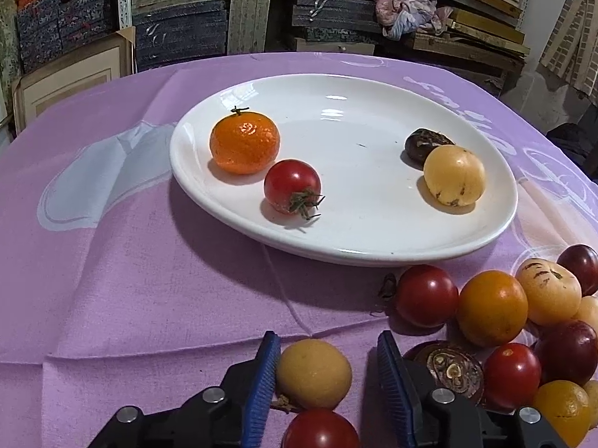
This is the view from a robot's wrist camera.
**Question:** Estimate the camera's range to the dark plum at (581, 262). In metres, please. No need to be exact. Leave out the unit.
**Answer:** 0.15

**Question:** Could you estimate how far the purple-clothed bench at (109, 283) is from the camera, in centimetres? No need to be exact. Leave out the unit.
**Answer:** 14

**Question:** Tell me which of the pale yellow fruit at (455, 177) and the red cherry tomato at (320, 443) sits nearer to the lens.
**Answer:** red cherry tomato

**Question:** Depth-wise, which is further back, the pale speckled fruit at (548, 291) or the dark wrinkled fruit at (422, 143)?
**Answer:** dark wrinkled fruit

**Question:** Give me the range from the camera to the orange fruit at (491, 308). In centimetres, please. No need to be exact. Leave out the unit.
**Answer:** 12

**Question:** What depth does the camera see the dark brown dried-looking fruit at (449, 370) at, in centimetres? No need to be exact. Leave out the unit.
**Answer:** 11

